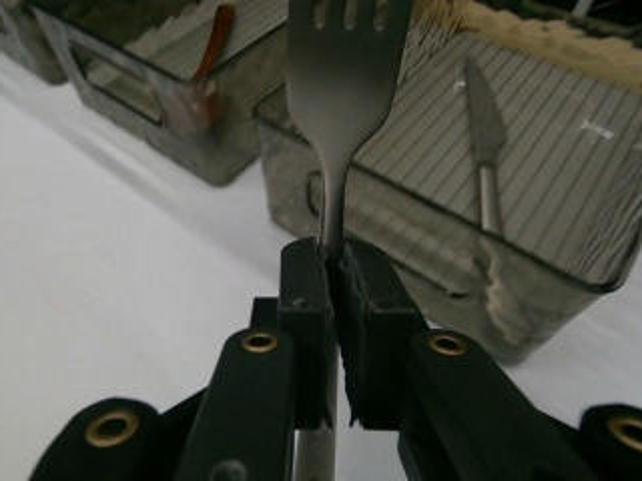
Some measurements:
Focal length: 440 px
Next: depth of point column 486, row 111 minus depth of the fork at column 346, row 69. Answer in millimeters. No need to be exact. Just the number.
220

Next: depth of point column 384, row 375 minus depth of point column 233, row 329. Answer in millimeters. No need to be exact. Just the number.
-137

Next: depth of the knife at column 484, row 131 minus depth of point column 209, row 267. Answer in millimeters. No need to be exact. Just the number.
59

